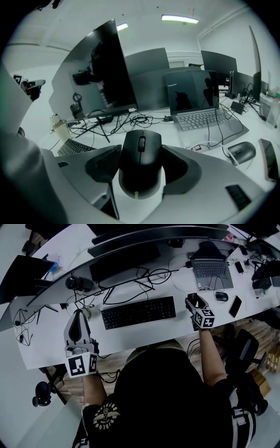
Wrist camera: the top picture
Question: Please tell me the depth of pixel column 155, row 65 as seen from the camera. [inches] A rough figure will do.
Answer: approximately 19 inches

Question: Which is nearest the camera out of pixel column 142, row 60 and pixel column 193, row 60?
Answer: pixel column 142, row 60

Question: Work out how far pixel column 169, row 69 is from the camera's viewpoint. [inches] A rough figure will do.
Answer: approximately 14 inches

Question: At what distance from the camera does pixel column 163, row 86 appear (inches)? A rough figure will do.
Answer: approximately 16 inches

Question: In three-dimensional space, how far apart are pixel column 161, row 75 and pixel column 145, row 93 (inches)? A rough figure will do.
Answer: approximately 6 inches

